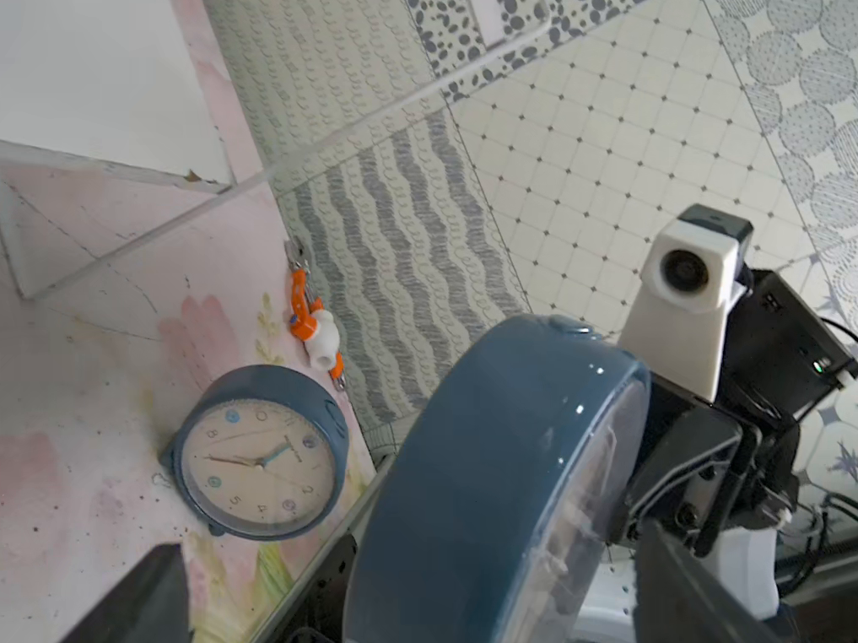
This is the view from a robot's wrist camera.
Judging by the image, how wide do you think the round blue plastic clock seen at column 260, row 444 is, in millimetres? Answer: 133 millimetres
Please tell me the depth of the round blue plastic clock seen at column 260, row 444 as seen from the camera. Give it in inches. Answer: 16.3 inches
